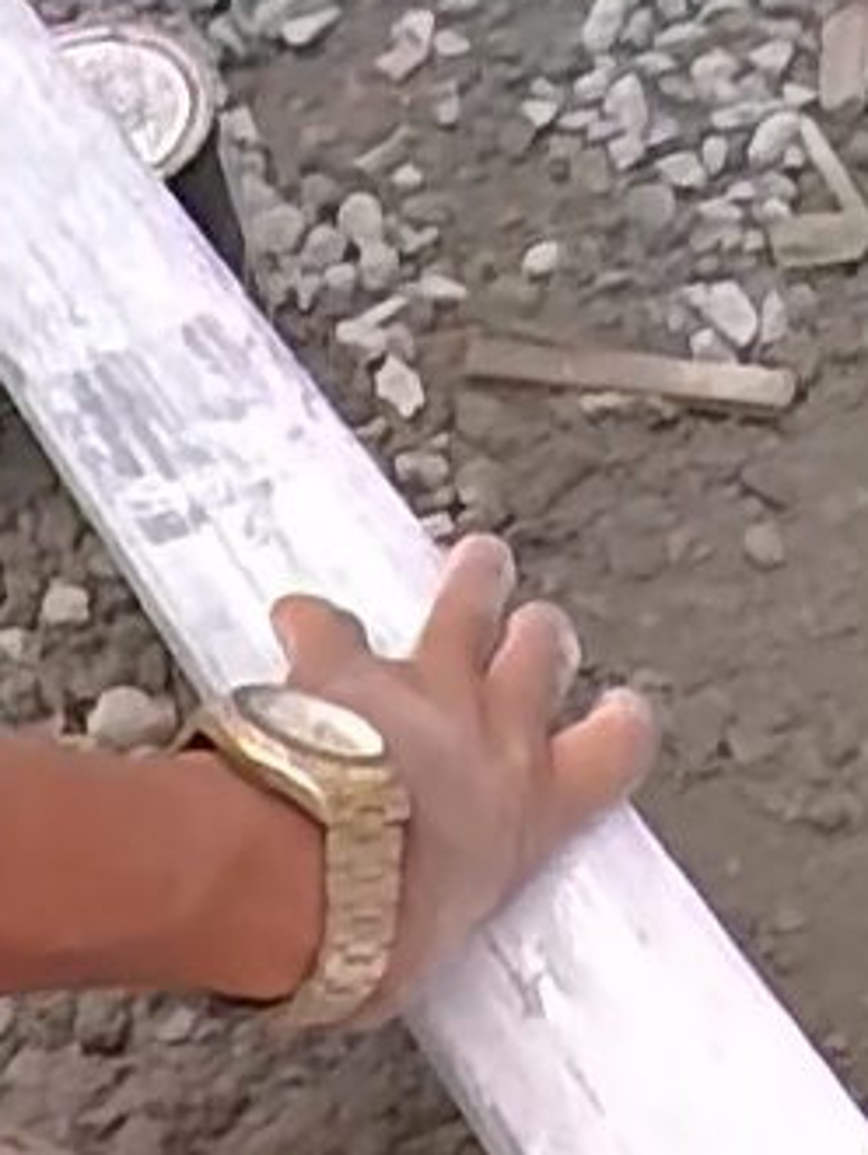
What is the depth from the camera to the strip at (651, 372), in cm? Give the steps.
Edge pixels: (465, 358), (798, 395)
True size across the view ≈ 15.1 cm
Size in pixels = √((798 − 465)² + (395 − 358)²) = 335 px
Focal length ≈ 2030 px
Distance = focal length × true size ÷ size in pixels = 2030 × 15.1 ÷ 335 = 91.5 cm
